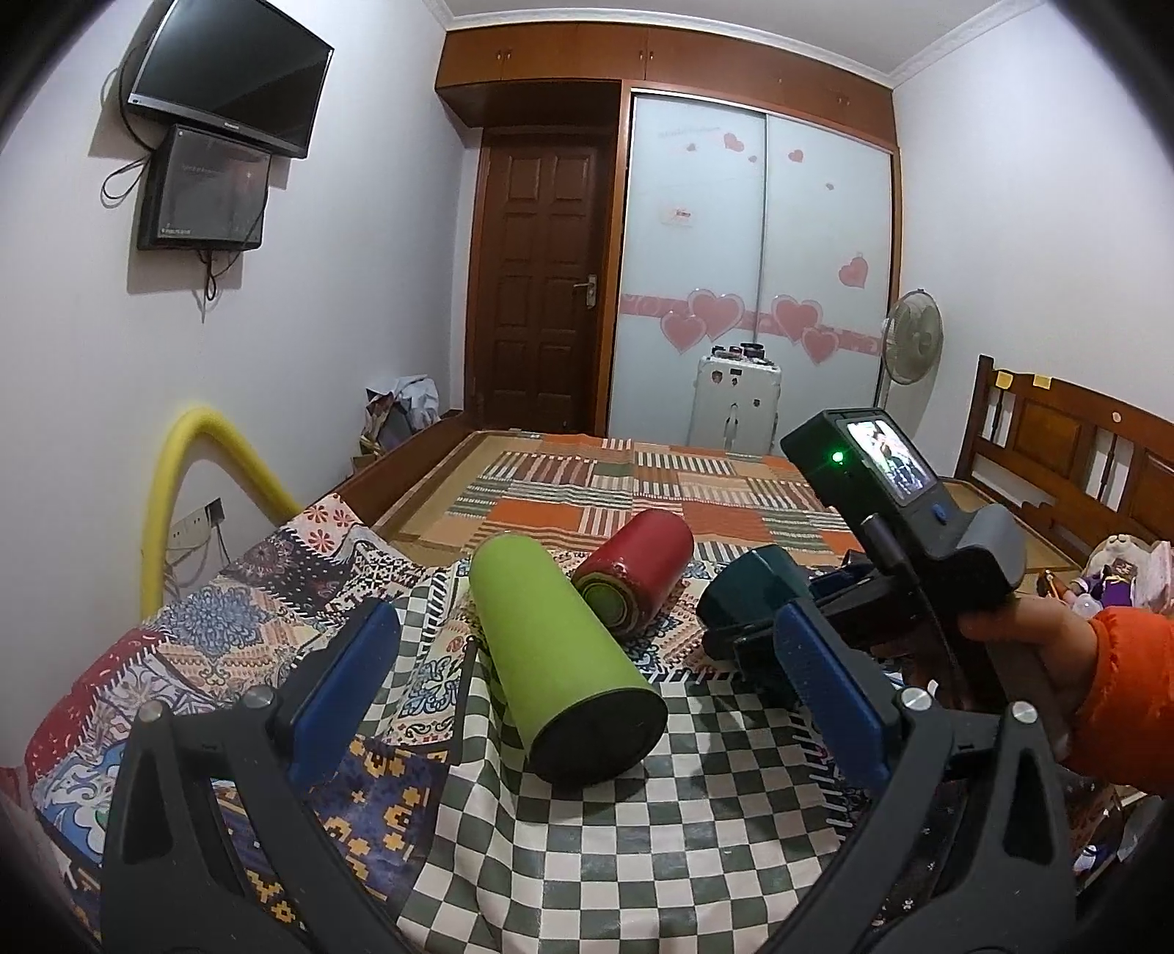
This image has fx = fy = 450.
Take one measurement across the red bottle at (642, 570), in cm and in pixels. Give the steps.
Real size ≈ 5.8 cm
Opposite edges: (612, 536), (668, 600)
Size in pixels = √((668 - 612)² + (600 - 536)²) = 85 px
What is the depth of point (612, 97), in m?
1.83
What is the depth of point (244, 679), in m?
0.26
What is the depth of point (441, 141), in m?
1.99
